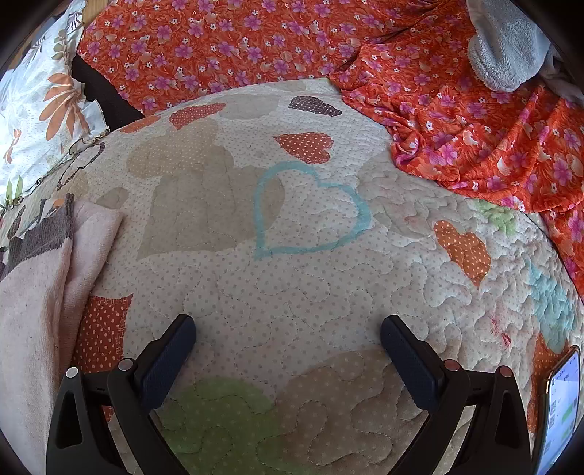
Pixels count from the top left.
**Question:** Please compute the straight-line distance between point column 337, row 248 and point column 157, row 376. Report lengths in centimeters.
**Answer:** 11.6 cm

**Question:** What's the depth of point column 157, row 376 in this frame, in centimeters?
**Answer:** 6.3 cm

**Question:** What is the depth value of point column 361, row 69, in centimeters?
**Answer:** 26.5 cm

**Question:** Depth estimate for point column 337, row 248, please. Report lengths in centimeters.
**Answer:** 13.5 cm

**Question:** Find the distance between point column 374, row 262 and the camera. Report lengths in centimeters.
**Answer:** 12.8 cm

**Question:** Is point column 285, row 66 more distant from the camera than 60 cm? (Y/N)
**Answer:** N

